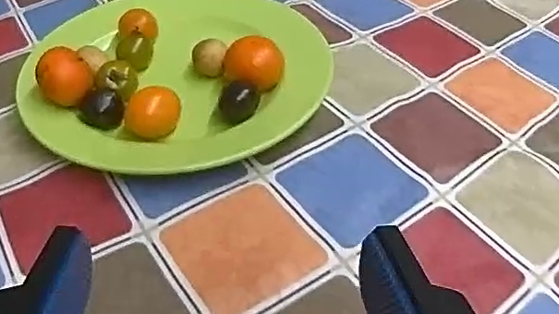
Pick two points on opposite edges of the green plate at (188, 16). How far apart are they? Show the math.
Physical size ≈ 21.5 cm
Edges: (17, 88), (332, 74)
Size in pixels = √((332 - 17)² + (88 - 74)²) = 315 px
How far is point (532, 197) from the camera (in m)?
0.296
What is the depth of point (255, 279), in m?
0.269
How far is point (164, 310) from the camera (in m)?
0.256
